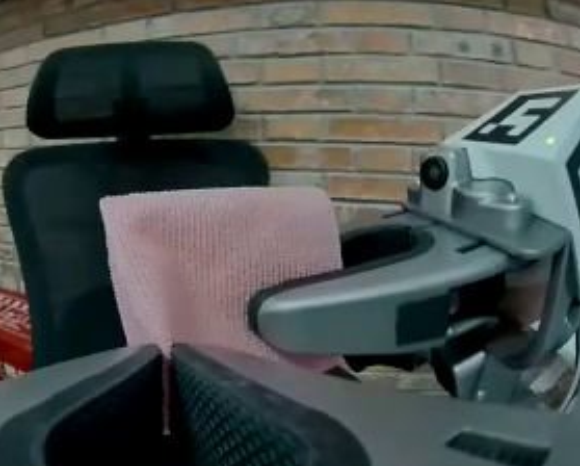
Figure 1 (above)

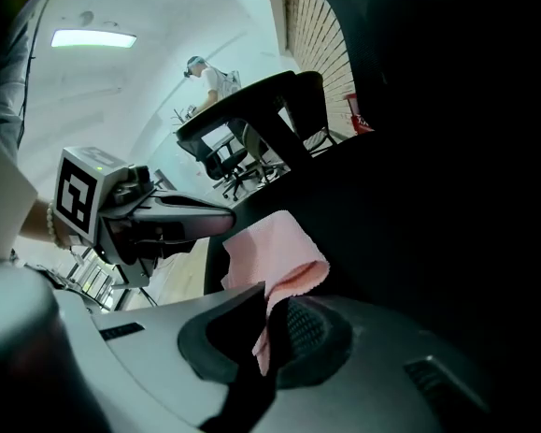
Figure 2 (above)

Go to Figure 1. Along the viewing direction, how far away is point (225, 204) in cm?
12.4 cm
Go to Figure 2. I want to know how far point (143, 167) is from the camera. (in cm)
12.4 cm
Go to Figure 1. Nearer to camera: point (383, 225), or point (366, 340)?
point (366, 340)
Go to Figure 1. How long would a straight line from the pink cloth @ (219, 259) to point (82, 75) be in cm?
49.9 cm
